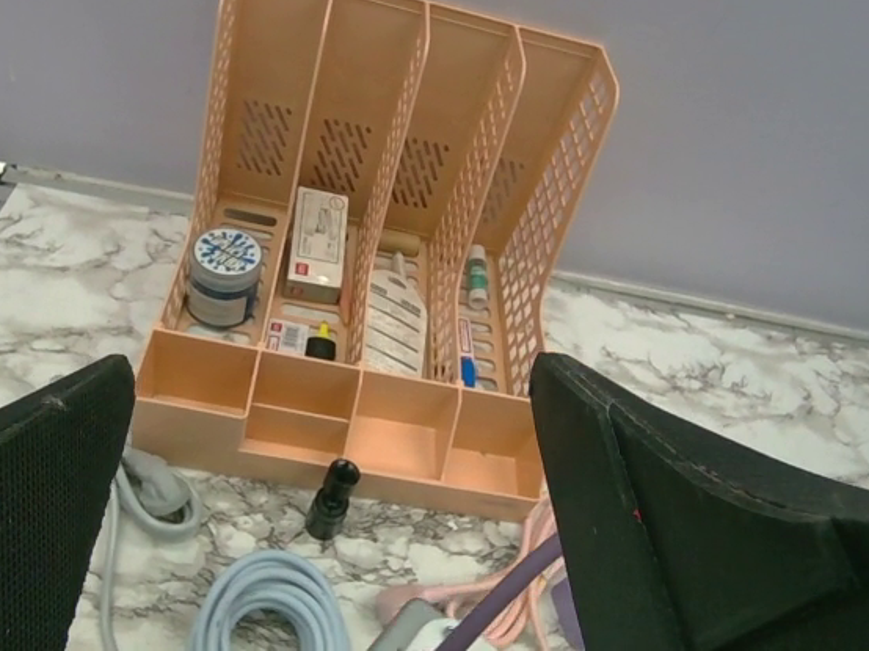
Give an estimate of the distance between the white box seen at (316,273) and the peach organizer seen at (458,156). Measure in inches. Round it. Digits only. 7
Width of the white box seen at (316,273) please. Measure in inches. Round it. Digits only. 2
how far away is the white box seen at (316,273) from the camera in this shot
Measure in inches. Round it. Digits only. 26
